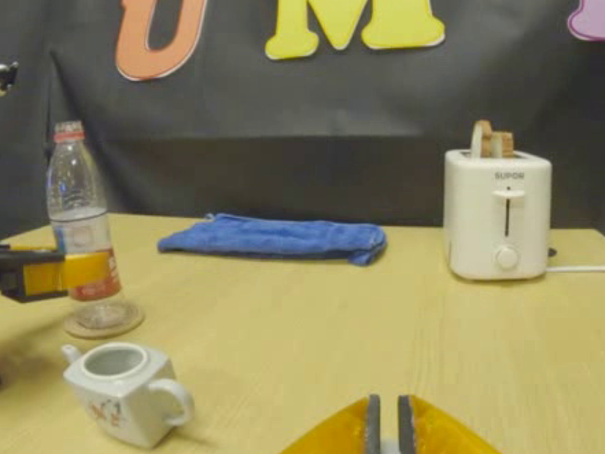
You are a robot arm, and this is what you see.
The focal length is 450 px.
**What distance separates the bottle at <80, 218> from the camera (cm)?**
about 39.2 cm

**What distance separates the white toaster at <497, 214> from the camera (cm)?**
about 45.6 cm

**What's the distance to the wooden table at <475, 362> from the camera position (cm)?**
about 31.4 cm

**depth of the surface at <126, 168> relative to the folded blue cloth at <276, 237>, how much more
I need it in cm.**
about 35.0 cm

**how far between the wooden table at <475, 362> and the surface at <200, 30>
I need it in cm.**
about 89.7 cm

**how far between the small white teapot at <125, 390> and the bottle at <80, 218>
I need it in cm.**
about 23.5 cm

